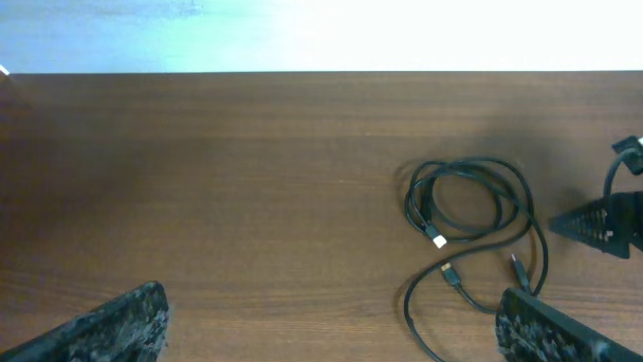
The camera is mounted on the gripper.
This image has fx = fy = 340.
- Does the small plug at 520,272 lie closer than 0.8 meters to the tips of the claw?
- Yes.
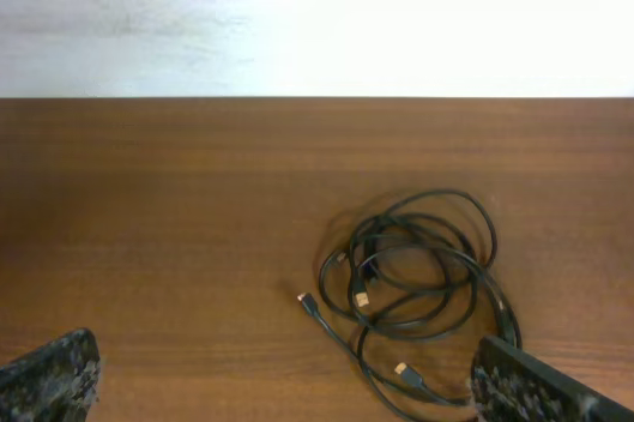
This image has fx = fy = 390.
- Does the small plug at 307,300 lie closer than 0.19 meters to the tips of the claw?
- No.
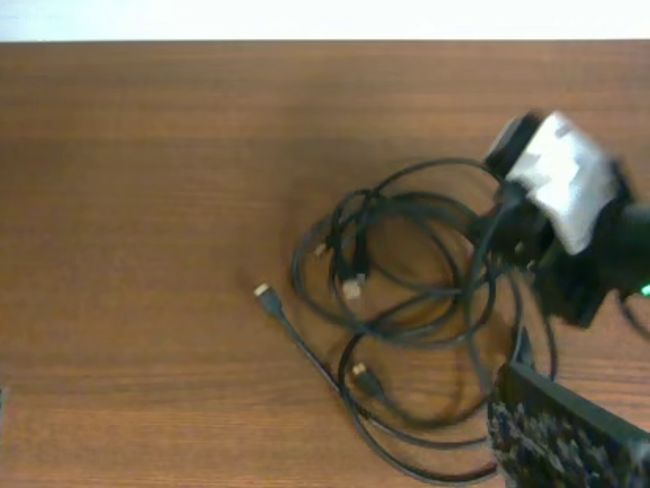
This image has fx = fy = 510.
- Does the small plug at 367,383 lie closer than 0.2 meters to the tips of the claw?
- No.
